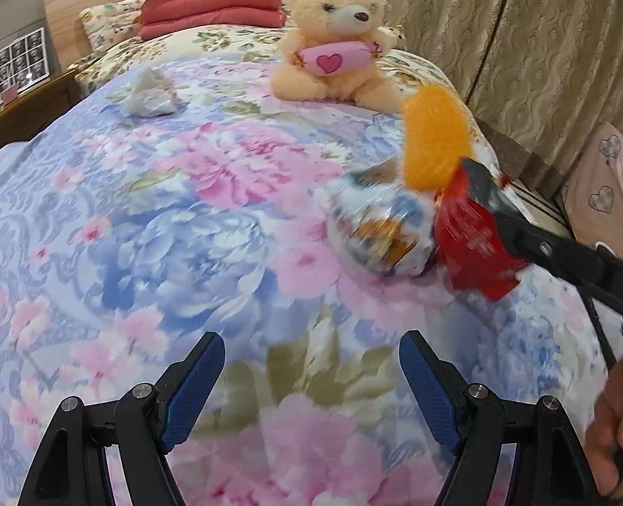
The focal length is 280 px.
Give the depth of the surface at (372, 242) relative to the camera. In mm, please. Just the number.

166

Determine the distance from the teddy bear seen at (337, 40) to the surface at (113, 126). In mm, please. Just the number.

302

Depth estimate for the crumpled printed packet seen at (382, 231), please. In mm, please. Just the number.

162

